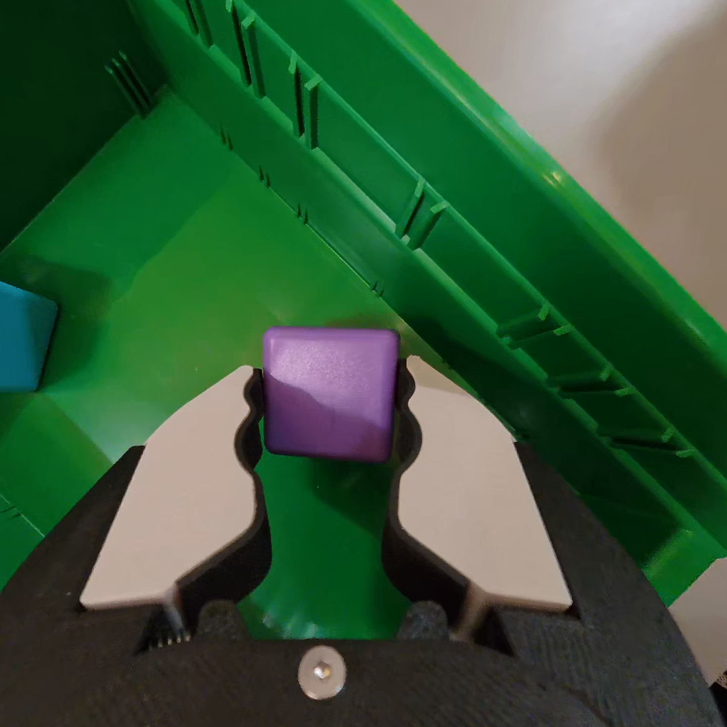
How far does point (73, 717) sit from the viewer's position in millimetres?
39

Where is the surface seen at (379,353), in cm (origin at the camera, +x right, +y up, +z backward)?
(0.4, 0.2, -12.1)

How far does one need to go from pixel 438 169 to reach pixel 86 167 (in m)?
0.17

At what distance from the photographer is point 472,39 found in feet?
0.66

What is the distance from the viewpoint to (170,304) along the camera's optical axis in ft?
0.58

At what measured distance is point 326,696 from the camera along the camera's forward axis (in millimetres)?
45

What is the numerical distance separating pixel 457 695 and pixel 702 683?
0.03 m

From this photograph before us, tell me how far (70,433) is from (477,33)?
258mm

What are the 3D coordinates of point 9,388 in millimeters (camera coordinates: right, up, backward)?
(-144, -11, -150)

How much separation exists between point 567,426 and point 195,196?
0.593 ft

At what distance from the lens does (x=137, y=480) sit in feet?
0.25

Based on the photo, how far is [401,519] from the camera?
72 millimetres

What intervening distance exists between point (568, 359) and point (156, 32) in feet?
0.61

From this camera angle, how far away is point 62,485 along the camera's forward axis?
163mm

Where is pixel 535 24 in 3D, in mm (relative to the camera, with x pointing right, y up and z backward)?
(76, 151, -205)

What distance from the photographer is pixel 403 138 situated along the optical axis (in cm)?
10.6

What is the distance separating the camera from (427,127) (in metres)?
0.10
